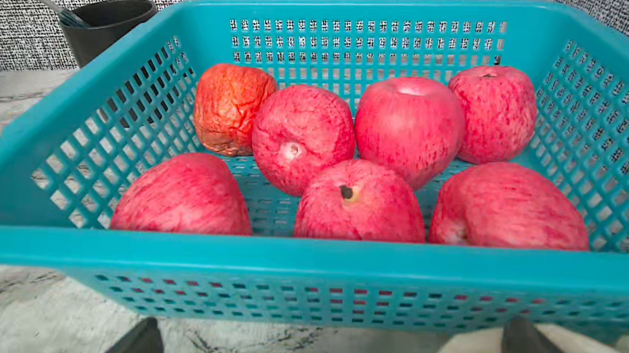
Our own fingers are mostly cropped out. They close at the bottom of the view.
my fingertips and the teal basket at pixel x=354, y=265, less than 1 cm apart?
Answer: No.
